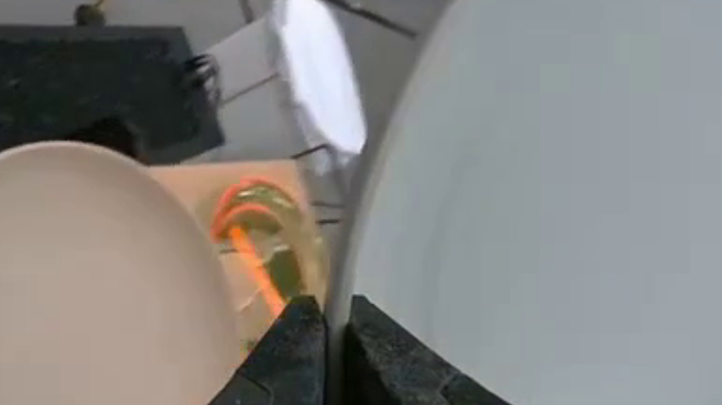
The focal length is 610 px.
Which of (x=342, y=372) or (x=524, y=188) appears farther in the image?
(x=524, y=188)

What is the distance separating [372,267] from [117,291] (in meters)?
0.22

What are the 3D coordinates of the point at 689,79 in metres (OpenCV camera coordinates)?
(0.071, -0.027, 0.144)

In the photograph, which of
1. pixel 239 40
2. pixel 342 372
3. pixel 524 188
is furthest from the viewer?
pixel 239 40

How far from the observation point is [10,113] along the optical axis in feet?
2.44

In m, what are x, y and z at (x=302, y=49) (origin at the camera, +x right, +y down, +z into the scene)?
(-0.142, -0.364, 1.461)

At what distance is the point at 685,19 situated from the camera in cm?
13.8

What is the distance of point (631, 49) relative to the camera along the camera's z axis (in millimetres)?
134

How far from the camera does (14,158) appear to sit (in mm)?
235

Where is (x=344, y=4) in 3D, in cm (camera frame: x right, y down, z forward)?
(-9.4, -99.0, 310.1)

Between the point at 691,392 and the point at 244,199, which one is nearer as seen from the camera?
the point at 691,392

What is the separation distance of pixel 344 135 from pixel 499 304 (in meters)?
1.39

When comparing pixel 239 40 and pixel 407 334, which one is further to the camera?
pixel 239 40

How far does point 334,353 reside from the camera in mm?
91

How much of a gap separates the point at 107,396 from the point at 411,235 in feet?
0.72

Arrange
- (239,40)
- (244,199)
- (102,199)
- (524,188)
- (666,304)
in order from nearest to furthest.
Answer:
(524,188) < (666,304) < (102,199) < (244,199) < (239,40)

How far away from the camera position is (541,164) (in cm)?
13.4

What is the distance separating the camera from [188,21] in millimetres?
1975

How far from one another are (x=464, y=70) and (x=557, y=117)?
0.093 feet

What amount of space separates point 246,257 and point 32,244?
180 millimetres

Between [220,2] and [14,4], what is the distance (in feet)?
2.89

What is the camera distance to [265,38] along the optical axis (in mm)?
1482

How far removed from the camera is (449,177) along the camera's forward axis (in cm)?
12.2
